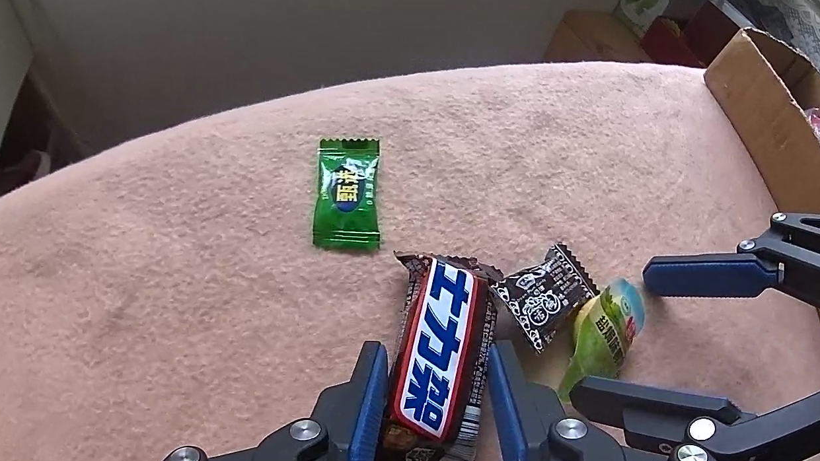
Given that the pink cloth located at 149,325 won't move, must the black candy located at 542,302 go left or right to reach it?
Left

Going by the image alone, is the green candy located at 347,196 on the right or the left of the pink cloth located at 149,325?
Right

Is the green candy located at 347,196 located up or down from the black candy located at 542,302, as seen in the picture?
Up

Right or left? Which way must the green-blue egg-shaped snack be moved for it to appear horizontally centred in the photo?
Left

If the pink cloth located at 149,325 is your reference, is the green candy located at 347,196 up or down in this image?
Up

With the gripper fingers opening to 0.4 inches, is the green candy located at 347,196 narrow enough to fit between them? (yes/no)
No

